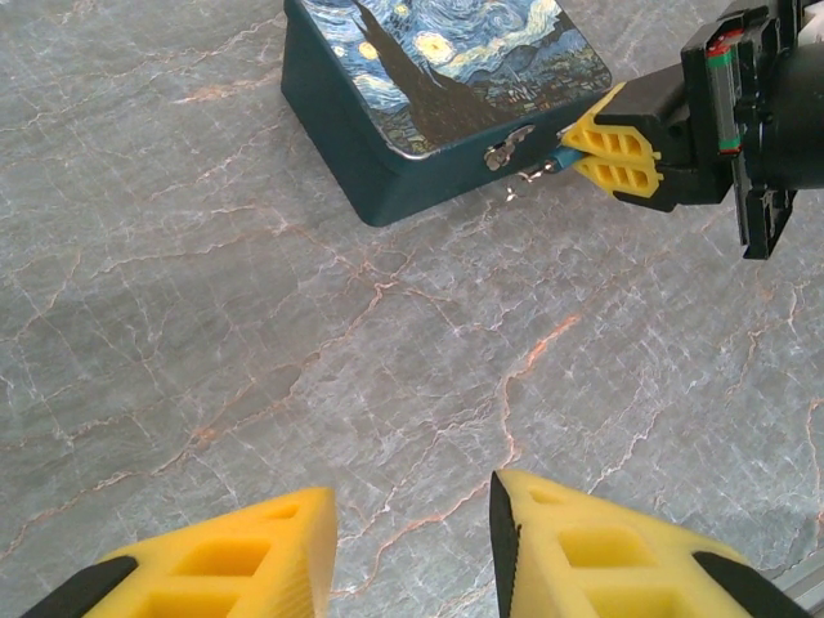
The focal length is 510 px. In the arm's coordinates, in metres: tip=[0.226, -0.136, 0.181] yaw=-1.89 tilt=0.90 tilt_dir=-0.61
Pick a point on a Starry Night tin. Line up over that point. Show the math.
Starry Night tin: at (425, 99)
Where the gripper would land: (298, 513)
Gap right in the image ≈ 0.041 m
Gap up in the image ≈ 0.200 m
Image right, in the arm's axes = (cos(yaw), sin(yaw)) = (cos(-1.89), sin(-1.89)) = (-0.314, -0.949)
Image up, in the arm's axes = (-sin(yaw), cos(yaw)) = (0.949, -0.314)
Move = gap right · image right + gap up · image up = 0.041 · (-0.314, -0.949) + 0.200 · (0.949, -0.314) = (0.177, -0.102) m
New position = tip + move = (0.226, -0.136) + (0.177, -0.102) = (0.403, -0.238) m
Distance to move = √(0.177² + (-0.102)²) = 0.204 m
Lined up before moving (within 0.02 m)? 0.204 ≥ 0.02, so no
